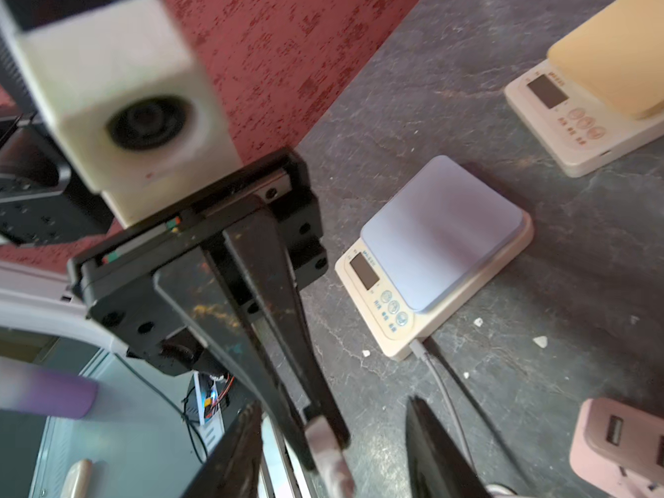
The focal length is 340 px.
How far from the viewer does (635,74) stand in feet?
0.904

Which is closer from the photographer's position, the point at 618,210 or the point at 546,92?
the point at 618,210

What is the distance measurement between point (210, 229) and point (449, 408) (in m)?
0.227

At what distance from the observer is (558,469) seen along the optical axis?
9.15 inches

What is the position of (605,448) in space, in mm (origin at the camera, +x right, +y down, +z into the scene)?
(134, 91, 172)

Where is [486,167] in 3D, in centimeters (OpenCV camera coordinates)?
(16.9, -8.4, 36.6)

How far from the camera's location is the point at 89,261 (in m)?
0.125

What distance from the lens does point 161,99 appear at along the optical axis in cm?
7.1

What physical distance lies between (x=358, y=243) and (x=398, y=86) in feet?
0.905

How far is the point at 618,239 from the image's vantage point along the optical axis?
265 mm

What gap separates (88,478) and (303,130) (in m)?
0.683

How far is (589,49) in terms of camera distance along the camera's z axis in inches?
12.23

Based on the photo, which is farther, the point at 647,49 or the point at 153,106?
the point at 647,49

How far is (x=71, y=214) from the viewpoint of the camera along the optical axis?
18.5 centimetres

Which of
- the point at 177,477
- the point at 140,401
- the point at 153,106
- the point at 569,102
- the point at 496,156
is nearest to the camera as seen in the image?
the point at 153,106

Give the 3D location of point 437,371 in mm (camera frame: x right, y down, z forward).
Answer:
(94, 101, 306)

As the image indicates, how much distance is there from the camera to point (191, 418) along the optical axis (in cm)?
47.2

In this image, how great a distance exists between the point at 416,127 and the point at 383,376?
12.09 inches

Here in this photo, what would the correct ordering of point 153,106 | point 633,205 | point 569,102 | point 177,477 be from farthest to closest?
point 177,477
point 569,102
point 633,205
point 153,106

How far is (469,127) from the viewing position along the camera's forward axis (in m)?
0.403

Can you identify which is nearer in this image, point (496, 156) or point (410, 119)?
point (496, 156)

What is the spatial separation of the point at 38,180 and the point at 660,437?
330 millimetres

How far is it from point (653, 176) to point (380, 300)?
24.5 cm
